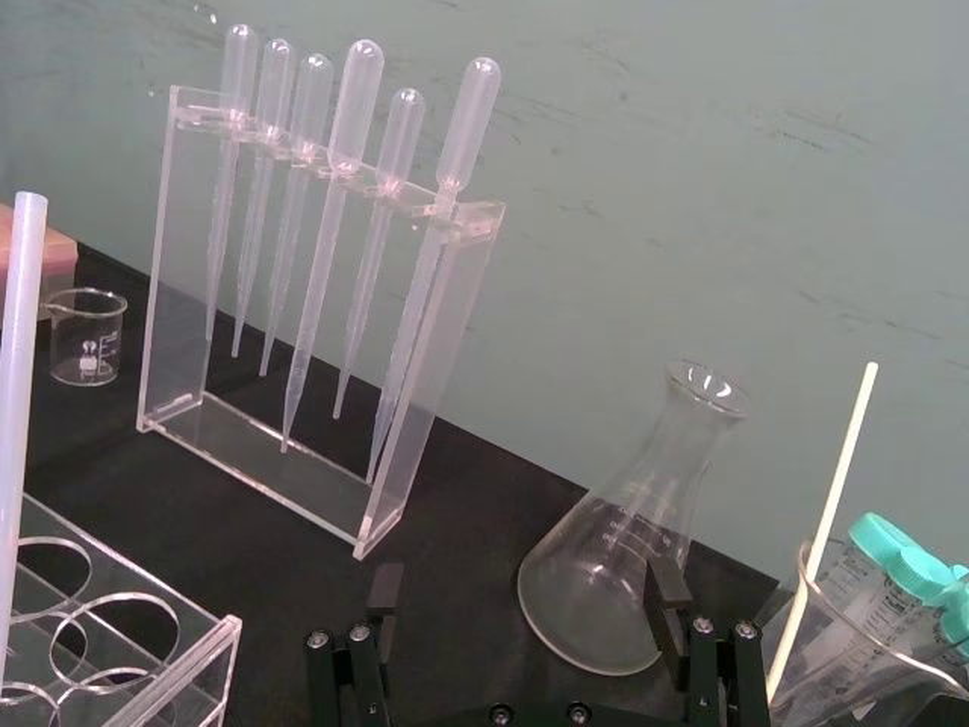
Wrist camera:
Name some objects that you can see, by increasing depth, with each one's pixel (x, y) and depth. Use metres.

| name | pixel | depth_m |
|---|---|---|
| white plastic tube | [17, 347] | 0.141 |
| plastic transfer pipette | [482, 79] | 0.230 |
| plastic transfer pipette | [364, 62] | 0.233 |
| plastic transfer pipette | [408, 106] | 0.234 |
| plastic transfer pipette | [315, 73] | 0.246 |
| centrifuge tube teal cap | [915, 570] | 0.261 |
| plastic transfer pipette | [241, 47] | 0.262 |
| plastic transfer pipette | [273, 103] | 0.267 |
| glass erlenmeyer flask | [580, 589] | 0.288 |
| centrifuge tube teal cap | [872, 533] | 0.291 |
| small glass beaker | [87, 323] | 0.344 |
| clear acrylic pipette rack | [174, 403] | 0.356 |
| pink box | [59, 250] | 0.391 |

